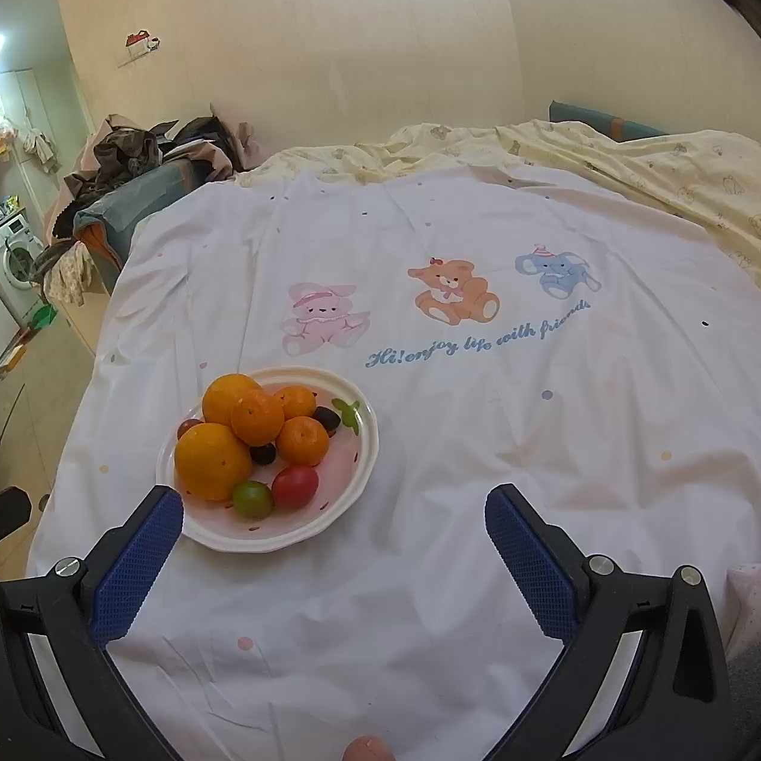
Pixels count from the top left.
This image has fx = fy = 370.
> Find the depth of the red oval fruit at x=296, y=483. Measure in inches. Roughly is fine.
11 inches
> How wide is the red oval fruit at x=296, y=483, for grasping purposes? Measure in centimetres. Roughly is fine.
4 centimetres
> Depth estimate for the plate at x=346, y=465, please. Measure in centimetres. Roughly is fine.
29 centimetres
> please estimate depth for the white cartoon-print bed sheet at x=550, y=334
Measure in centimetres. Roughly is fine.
35 centimetres
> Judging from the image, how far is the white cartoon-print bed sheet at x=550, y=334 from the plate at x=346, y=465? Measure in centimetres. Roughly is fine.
26 centimetres
